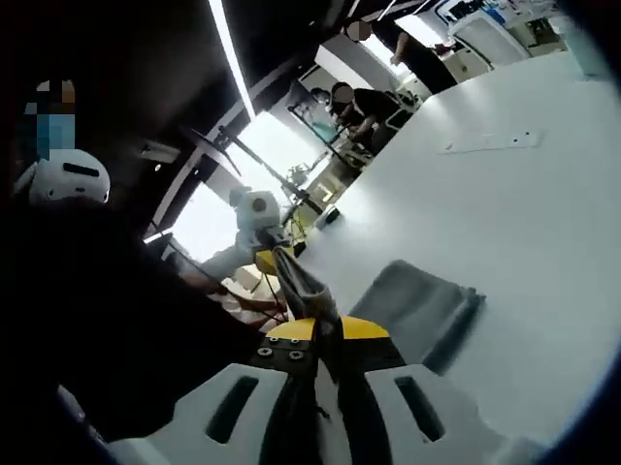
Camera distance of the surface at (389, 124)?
1.94 meters.
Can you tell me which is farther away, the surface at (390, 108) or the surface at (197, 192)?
The surface at (197, 192).
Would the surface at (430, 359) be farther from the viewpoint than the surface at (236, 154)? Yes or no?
No.
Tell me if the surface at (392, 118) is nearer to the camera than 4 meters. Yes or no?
Yes.
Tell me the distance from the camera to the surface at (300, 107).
1.85 meters.
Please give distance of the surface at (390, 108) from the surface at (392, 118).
0.13 meters.
